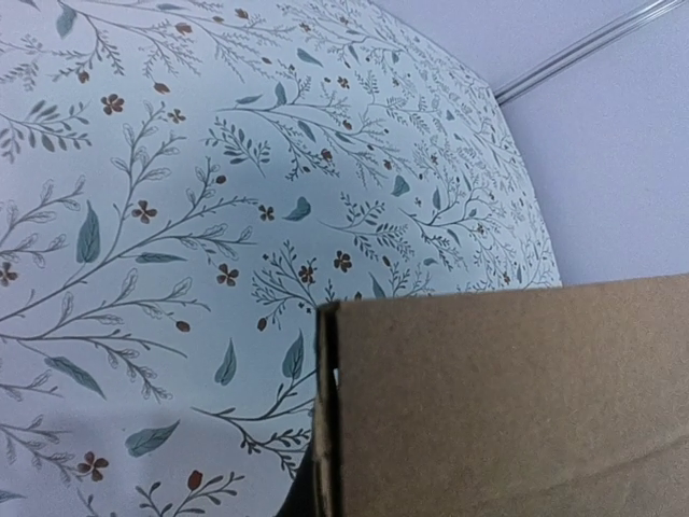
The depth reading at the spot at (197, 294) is 20 cm.
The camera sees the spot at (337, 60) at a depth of 36 cm.
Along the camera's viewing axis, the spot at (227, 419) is 18 cm out.
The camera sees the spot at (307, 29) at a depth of 35 cm.
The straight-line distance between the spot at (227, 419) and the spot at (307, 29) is 38 cm.
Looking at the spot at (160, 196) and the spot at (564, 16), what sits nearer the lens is the spot at (160, 196).
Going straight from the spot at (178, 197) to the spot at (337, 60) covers 25 cm.
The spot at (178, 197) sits 21 cm from the camera.
